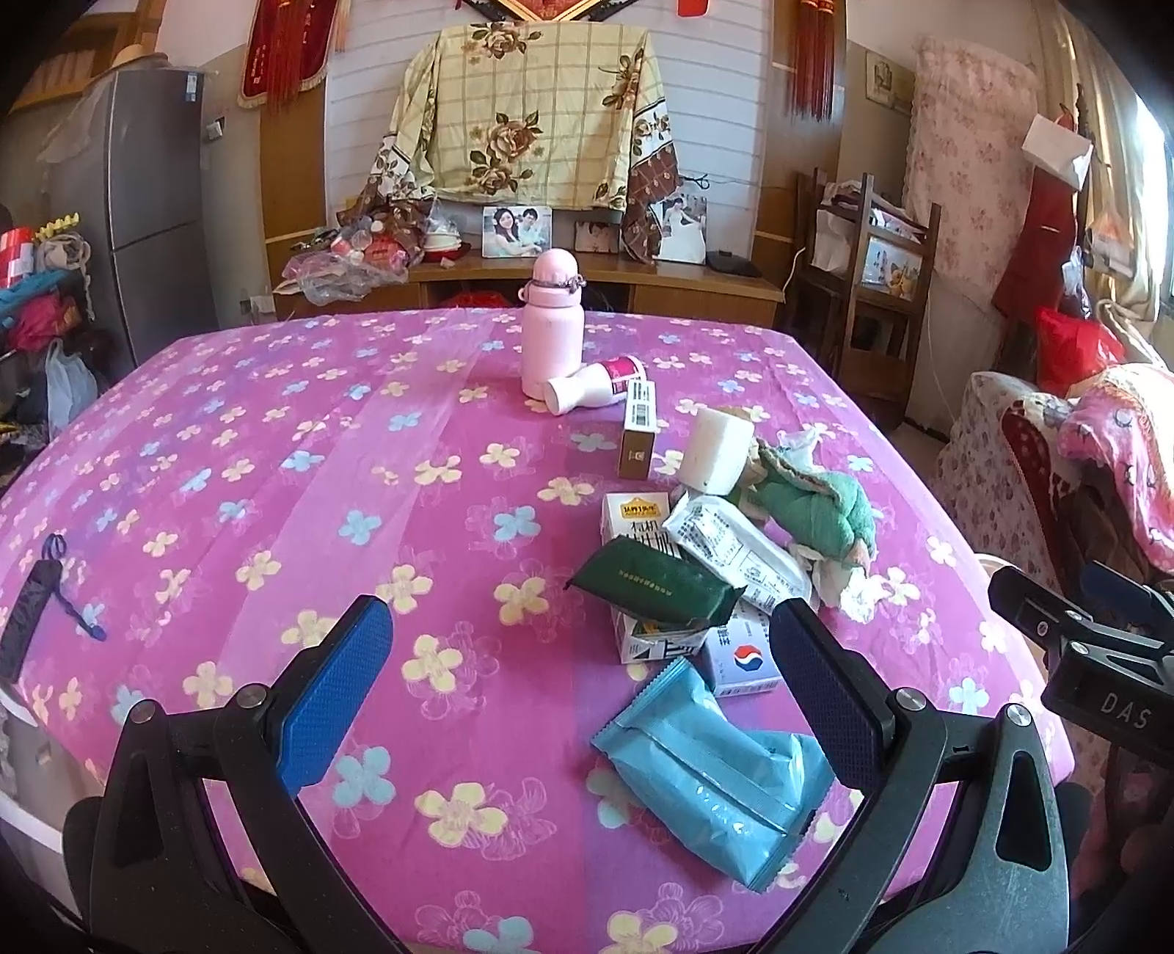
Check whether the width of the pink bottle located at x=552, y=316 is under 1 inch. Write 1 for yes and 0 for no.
0
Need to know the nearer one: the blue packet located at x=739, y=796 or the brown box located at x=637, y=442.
The blue packet
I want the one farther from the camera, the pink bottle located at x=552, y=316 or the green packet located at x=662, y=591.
The pink bottle
